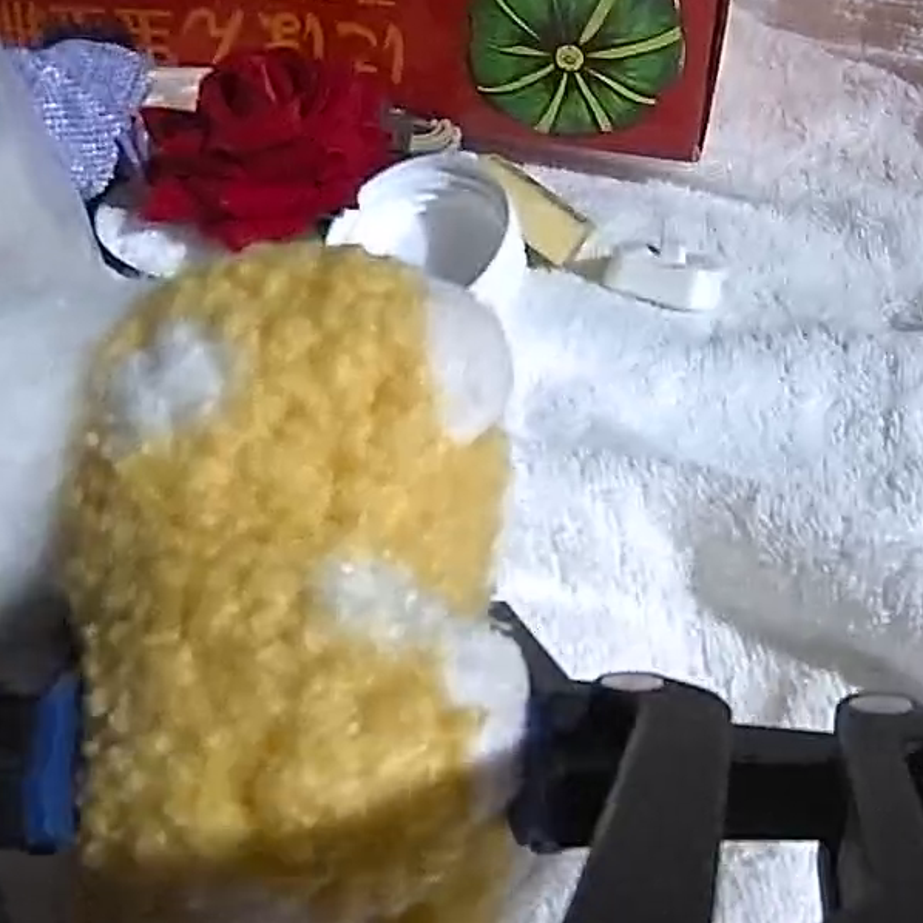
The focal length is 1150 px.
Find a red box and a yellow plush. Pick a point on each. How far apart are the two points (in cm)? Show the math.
Red box: pixel (508, 23), depth ≈ 28.4 cm
Yellow plush: pixel (286, 476), depth ≈ 10.9 cm
Offset in the image plane ≈ 11.2 cm
Depth offset = 28.4 - 10.9 = 17.5 cm
Total distance = sqrt(offset in the image plane^2 + depth offset^2) = sqrt(11.2^2 + 17.5^2) = 20.8 cm
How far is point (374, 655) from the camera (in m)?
0.097
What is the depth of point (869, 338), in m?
0.227
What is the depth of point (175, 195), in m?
0.244
